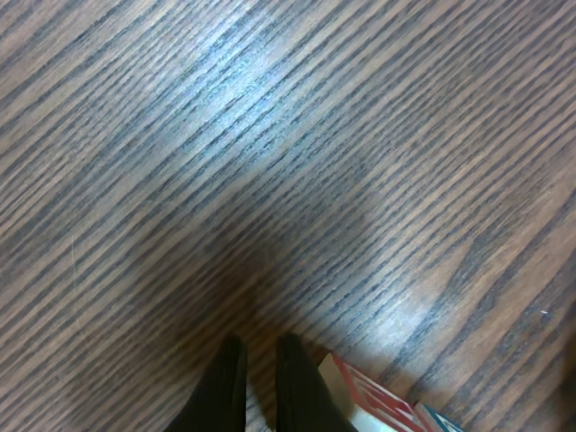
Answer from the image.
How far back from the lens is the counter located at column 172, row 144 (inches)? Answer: 4.2 inches
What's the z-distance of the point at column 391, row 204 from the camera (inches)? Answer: 4.4 inches
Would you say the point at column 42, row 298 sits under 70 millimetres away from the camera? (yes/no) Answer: no
